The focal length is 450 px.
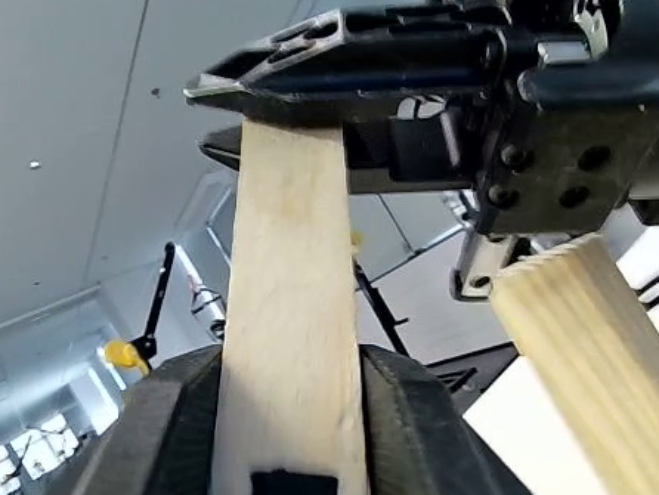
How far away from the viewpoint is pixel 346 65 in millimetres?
130

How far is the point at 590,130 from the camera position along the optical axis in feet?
0.354

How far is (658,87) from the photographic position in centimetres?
10.6

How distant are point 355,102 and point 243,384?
0.085 meters

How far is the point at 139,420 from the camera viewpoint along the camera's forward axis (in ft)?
0.199

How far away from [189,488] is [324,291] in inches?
1.87

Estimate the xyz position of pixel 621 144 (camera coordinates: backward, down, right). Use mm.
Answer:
(-111, -22, 65)

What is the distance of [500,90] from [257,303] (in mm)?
85

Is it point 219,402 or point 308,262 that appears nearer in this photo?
point 219,402

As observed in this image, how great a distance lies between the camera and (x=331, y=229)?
10.8 cm

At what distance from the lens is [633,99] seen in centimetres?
10.5

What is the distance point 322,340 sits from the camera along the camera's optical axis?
0.290 feet

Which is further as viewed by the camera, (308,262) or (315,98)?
(315,98)

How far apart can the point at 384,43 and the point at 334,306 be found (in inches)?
2.95

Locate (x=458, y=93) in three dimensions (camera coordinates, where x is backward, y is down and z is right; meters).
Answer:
(-0.134, -0.041, 0.035)

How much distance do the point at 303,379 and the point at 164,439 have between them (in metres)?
0.031

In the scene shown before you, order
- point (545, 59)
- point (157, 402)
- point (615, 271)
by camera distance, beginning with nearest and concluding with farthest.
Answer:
point (157, 402) < point (545, 59) < point (615, 271)

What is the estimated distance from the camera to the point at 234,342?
8.7 cm

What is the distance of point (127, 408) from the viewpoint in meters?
0.063

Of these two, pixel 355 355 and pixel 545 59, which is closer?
pixel 355 355

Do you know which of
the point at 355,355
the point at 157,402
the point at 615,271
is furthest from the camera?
the point at 615,271

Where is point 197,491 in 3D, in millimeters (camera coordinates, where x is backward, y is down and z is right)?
(-66, 39, -21)
